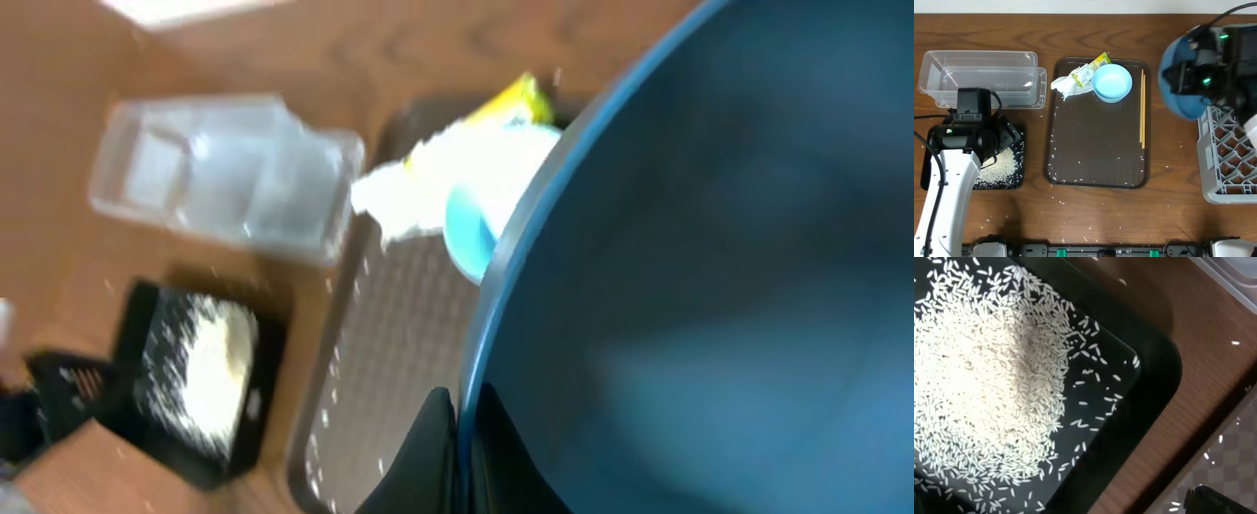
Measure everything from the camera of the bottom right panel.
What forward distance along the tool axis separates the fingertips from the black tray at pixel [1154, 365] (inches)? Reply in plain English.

Along where the gripper points, the separation between its tips and the black tray at pixel [1154, 365] is 5.1 inches.

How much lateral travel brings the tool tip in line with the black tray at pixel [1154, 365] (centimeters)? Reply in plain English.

The side offset from the fingertips to the black tray at pixel [1154, 365] works out to 7.1 centimeters to the right.

